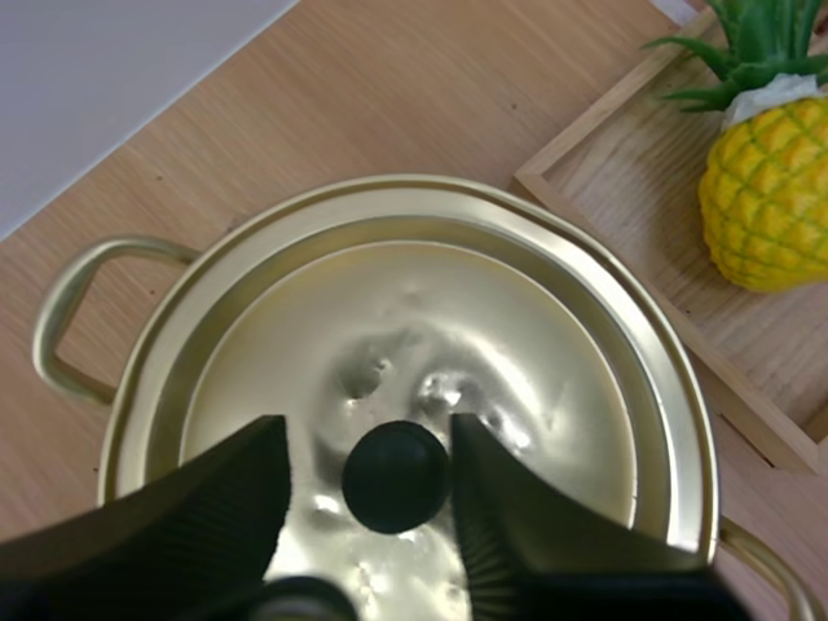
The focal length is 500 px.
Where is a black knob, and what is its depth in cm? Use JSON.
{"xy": [395, 475], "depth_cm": 12.5}
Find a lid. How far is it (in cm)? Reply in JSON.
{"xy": [378, 300], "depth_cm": 15.1}
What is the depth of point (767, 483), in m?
0.20
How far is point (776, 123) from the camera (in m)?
0.17
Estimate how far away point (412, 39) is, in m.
0.25
